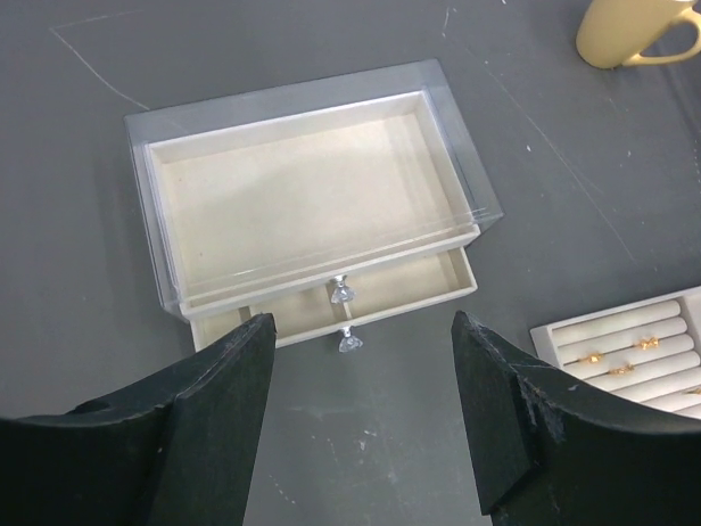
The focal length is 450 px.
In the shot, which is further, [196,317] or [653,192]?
[653,192]

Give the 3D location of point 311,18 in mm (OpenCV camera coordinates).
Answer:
(-41, -255, 464)

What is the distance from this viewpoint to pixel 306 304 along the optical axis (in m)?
0.371

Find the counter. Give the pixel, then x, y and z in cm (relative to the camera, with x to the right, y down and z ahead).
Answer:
(102,84), at (-23.1, -16.7, 41.7)

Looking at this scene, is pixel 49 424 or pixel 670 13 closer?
pixel 49 424

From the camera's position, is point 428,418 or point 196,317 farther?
point 428,418

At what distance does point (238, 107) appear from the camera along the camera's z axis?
0.322 m

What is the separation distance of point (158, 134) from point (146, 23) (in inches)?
7.84

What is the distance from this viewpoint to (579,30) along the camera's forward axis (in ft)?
1.573

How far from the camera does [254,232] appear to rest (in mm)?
346

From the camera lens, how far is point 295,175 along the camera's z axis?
36.3 cm

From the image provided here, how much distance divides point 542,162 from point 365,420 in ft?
1.003

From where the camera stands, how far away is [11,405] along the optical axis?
335mm

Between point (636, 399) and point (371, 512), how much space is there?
0.803 feet

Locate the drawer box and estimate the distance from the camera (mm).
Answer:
[296, 187], 360 mm

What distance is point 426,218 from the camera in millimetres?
364

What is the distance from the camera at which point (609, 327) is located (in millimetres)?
389

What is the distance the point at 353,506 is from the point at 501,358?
0.962 ft

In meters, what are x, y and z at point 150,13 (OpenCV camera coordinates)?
(-0.199, -0.249, 0.445)
